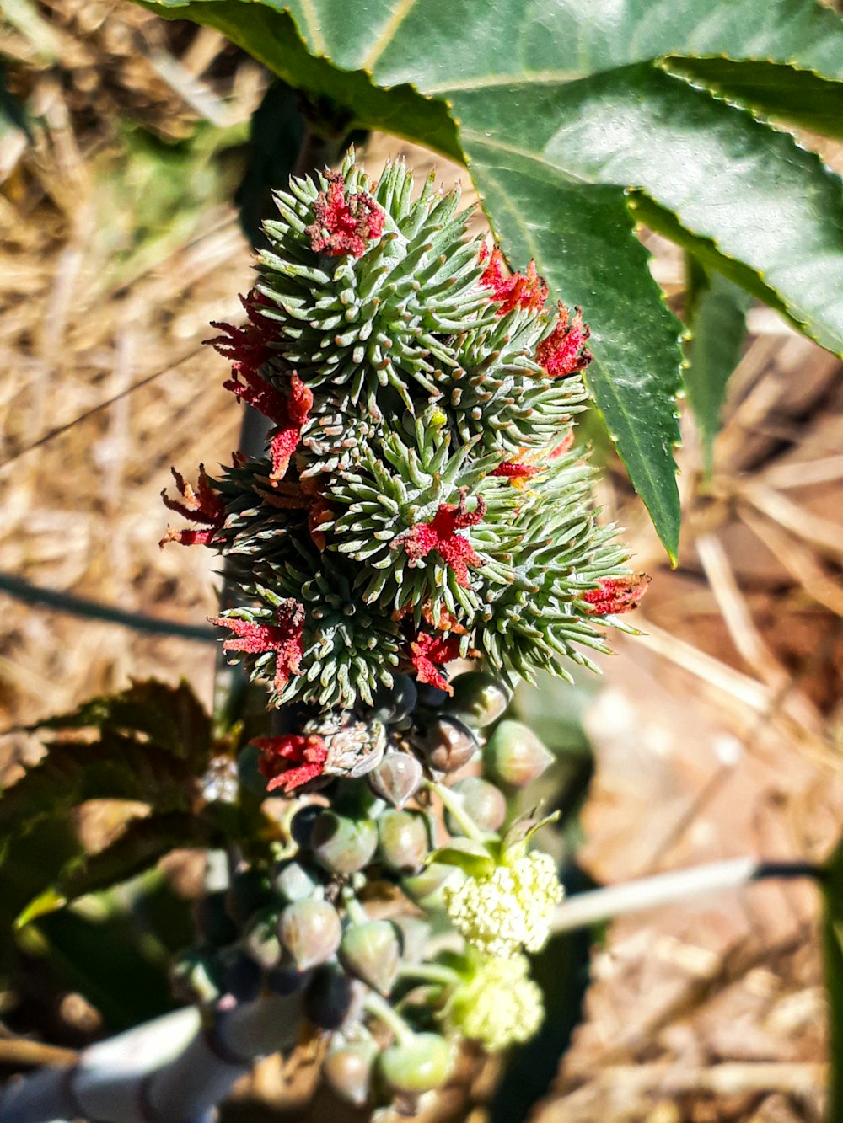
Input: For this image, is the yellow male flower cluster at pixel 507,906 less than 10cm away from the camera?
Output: no
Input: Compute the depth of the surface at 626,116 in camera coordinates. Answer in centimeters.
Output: around 17cm
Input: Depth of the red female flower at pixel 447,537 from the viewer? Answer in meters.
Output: around 0.15m
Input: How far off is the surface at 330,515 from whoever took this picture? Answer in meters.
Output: around 0.15m
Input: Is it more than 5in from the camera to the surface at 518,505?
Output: yes
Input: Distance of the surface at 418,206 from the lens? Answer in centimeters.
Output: around 15cm
